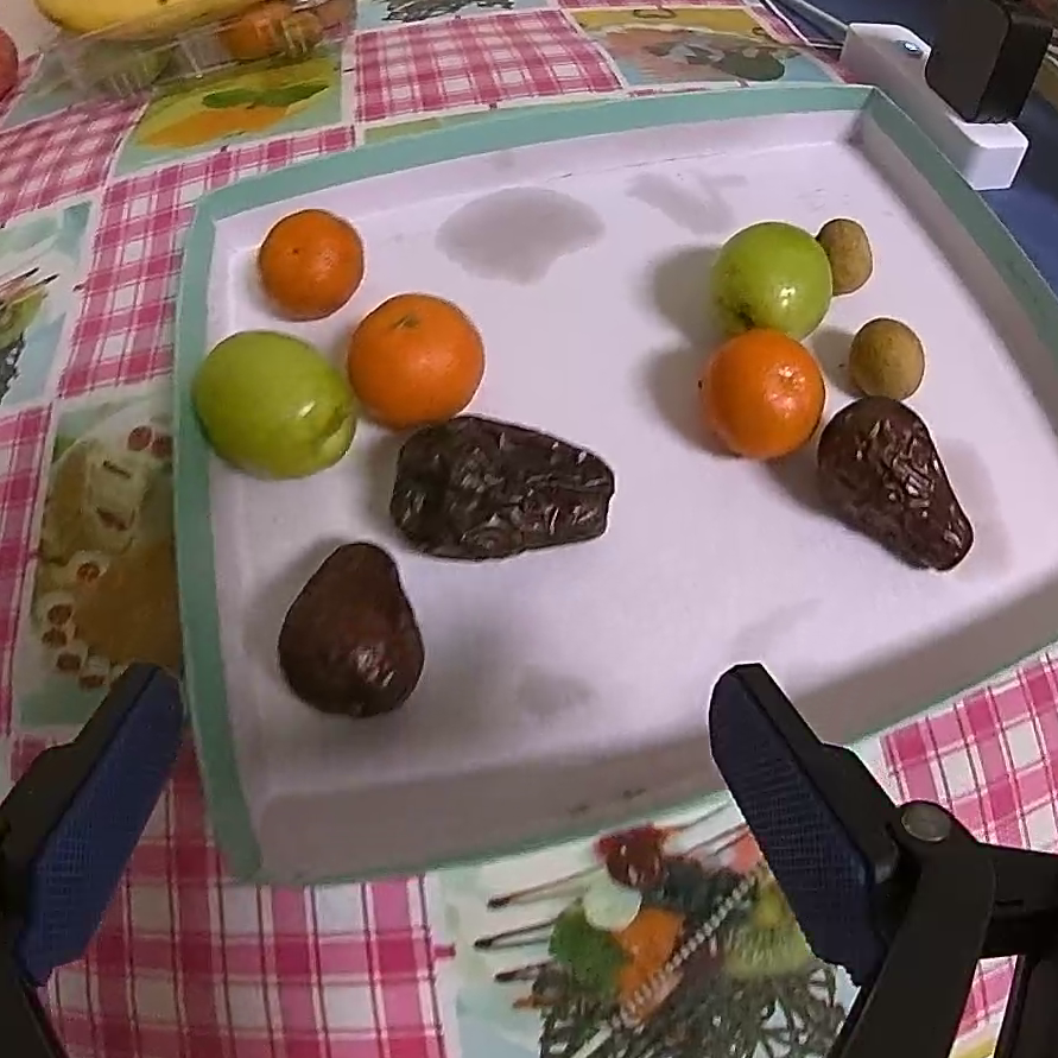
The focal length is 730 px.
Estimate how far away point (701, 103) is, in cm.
25.7
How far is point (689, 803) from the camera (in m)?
0.156
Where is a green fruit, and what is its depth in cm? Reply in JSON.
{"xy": [276, 405], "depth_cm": 19.2}
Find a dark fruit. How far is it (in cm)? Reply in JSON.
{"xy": [348, 635], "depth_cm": 16.2}
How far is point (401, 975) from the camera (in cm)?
14.7
